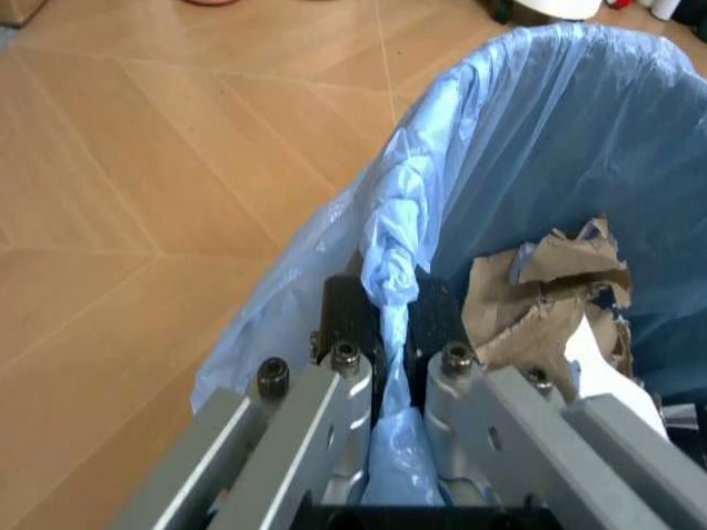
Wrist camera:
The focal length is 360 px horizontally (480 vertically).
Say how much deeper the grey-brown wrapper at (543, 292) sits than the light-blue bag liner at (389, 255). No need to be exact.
approx. 10 centimetres
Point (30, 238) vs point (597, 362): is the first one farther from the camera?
yep
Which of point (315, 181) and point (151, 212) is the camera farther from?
point (315, 181)
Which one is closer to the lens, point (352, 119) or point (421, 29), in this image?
point (352, 119)
